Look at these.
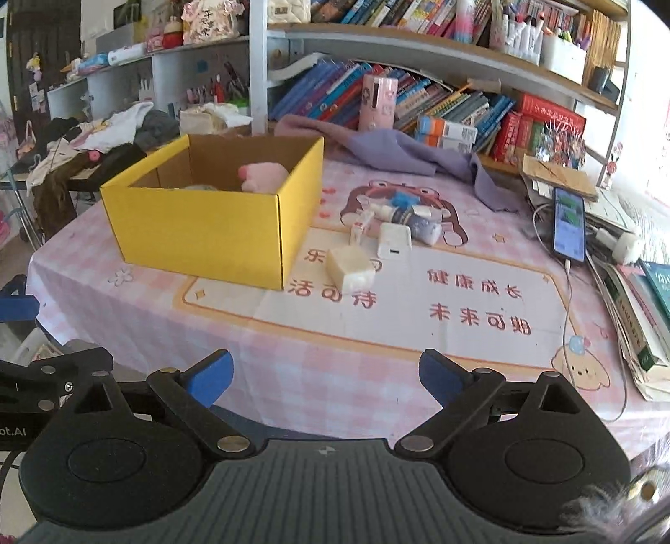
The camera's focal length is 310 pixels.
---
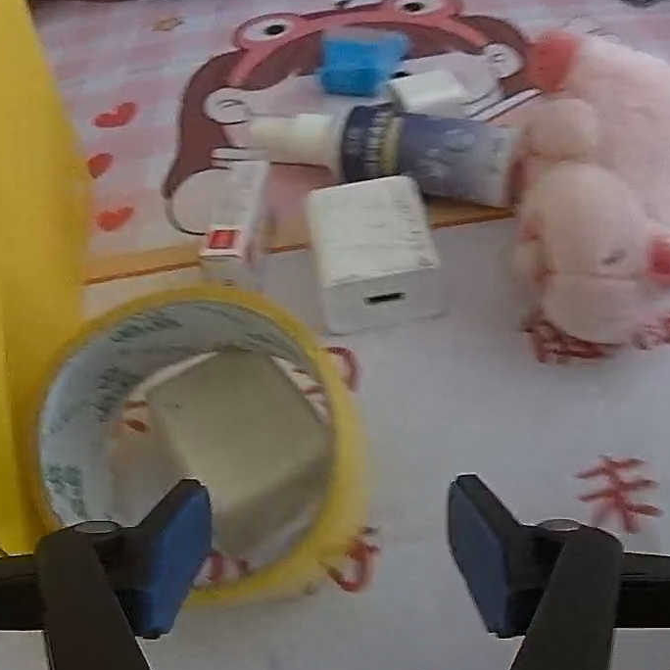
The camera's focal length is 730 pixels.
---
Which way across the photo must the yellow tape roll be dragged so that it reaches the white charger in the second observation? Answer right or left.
Right
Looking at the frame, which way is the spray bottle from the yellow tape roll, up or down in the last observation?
Up
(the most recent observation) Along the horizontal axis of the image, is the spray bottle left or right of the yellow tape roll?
Right
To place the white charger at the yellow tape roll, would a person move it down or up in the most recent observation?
Down
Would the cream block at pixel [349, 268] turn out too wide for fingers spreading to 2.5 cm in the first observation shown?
Yes
